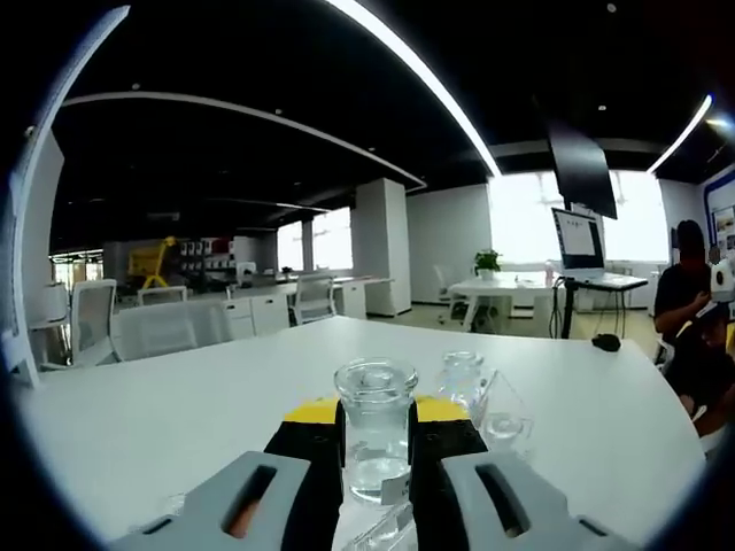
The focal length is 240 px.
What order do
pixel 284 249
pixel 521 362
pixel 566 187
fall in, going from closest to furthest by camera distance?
pixel 521 362 < pixel 566 187 < pixel 284 249

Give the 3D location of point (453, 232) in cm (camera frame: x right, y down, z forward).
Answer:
(164.1, -99.4, 486.4)

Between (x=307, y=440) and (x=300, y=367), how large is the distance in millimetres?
537

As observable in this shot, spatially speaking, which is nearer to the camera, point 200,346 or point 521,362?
point 521,362

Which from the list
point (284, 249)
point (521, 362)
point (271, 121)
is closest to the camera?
point (521, 362)

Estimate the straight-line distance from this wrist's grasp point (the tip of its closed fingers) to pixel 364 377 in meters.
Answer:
0.02

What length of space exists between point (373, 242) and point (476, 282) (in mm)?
2474

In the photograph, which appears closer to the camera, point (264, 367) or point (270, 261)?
point (264, 367)

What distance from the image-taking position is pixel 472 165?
13.674 feet

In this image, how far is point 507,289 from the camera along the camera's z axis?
6.009ft

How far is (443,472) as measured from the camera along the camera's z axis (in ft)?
0.16

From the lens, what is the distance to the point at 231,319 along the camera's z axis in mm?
1869

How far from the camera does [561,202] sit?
3416 millimetres

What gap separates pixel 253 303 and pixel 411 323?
244.1cm

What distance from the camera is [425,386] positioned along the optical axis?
0.44m

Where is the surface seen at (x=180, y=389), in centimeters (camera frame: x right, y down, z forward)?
(-42.3, 24.0, 36.2)

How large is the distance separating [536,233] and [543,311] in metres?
2.27

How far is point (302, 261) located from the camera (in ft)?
18.80

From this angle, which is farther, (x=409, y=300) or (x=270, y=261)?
(x=270, y=261)

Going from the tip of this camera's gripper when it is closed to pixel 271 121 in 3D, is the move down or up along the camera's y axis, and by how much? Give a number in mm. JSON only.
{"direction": "up", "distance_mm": 1883}

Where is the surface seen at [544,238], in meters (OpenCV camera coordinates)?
(3.197, -0.782, 3.715)

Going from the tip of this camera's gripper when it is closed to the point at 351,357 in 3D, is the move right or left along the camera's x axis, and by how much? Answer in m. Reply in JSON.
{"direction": "left", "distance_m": 0.058}

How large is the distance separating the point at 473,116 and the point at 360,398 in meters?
3.51

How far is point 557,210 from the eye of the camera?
0.67 meters

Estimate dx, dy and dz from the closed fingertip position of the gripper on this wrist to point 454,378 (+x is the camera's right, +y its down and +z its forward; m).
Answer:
(0.074, 0.038, 0.074)

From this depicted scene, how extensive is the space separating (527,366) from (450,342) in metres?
0.27

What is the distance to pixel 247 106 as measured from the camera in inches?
71.28
